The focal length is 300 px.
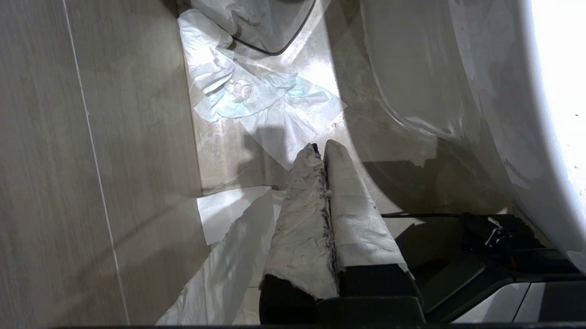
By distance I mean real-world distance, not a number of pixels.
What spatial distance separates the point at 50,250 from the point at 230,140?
15.09 inches

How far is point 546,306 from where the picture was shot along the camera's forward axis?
359 mm

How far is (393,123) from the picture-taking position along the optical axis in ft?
1.979

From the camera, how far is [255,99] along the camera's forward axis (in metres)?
0.588

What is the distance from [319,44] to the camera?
58.6cm

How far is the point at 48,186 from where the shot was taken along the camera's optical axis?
0.252 metres

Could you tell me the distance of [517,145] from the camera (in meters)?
0.188

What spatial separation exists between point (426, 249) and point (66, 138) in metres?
0.630

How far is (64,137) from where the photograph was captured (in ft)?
0.897

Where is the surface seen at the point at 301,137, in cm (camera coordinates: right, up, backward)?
(1.7, 6.2, -60.7)

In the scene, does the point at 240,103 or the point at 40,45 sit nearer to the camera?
the point at 40,45

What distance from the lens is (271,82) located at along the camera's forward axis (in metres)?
0.588

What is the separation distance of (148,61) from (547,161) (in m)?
0.472

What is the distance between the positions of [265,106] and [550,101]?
49.0 cm

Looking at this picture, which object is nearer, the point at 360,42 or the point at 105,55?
the point at 105,55

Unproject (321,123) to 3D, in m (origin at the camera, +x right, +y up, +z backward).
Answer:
(0.056, 0.091, -0.604)

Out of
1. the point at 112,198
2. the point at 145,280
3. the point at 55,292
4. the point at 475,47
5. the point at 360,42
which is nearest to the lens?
the point at 475,47

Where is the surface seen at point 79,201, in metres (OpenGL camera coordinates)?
(-0.206, -0.032, -0.286)

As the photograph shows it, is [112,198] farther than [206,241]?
No

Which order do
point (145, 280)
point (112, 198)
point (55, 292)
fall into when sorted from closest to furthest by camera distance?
point (55, 292), point (112, 198), point (145, 280)

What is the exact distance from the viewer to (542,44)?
5.70 inches

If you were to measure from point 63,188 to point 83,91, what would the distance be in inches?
4.03

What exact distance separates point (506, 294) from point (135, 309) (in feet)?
1.481
